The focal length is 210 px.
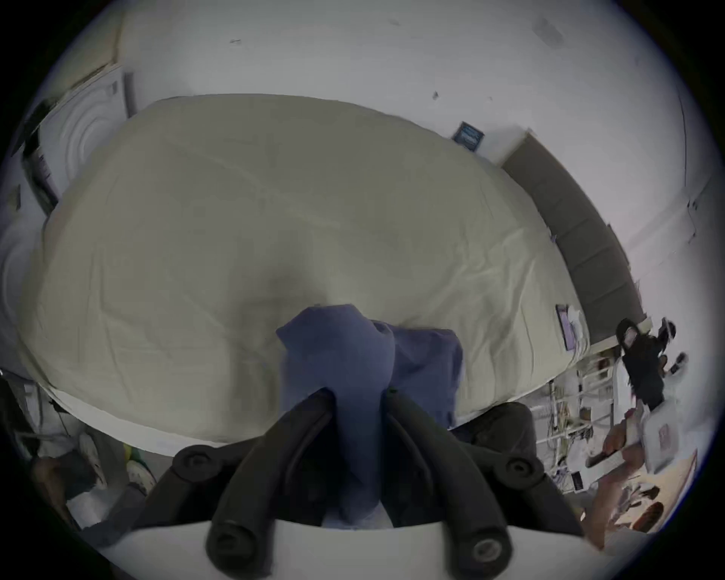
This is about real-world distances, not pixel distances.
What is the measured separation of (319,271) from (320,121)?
1.881ft

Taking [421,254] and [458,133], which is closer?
[421,254]

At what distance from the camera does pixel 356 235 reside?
0.36 meters

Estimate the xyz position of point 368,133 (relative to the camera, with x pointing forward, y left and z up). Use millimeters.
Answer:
(581, -18, 514)

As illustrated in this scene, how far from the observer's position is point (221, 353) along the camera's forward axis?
0.714 feet

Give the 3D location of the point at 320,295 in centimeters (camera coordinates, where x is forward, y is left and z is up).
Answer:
(29.2, 5.8, -0.6)

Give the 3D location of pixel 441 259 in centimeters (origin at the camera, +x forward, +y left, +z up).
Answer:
(40.9, -15.7, 6.2)

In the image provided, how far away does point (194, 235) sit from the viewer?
0.26 meters

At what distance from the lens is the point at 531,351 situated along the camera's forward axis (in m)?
0.41

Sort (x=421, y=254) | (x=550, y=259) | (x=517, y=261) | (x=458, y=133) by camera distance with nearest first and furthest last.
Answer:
(x=421, y=254) < (x=517, y=261) < (x=550, y=259) < (x=458, y=133)

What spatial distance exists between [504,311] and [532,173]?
0.95m

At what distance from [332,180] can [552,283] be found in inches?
30.72

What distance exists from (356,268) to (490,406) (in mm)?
370

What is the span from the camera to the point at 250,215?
30.8 cm

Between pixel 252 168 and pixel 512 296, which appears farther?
pixel 512 296

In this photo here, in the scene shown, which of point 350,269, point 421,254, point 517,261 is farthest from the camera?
point 517,261

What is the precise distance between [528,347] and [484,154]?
1207 mm

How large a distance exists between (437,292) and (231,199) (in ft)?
1.32

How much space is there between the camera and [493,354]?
1.208 feet

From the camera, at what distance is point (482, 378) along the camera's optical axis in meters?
0.34

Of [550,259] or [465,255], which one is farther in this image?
[550,259]

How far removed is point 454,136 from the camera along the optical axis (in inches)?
36.61

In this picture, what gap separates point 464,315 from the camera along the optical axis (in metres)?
0.38
